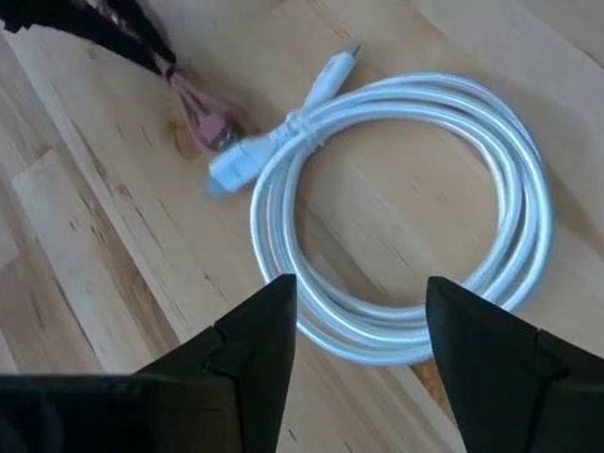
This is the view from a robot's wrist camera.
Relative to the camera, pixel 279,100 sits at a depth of 247 millimeters.
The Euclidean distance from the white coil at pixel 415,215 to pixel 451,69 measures 89 millimeters.
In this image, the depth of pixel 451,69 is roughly 226 millimeters.
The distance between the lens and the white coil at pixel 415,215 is 210 millimeters.
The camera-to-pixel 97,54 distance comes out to 291 millimeters.
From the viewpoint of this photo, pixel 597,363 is 60 millimeters away.
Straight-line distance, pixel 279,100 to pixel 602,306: 202 millimeters.
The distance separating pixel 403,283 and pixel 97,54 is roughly 258 millimeters.
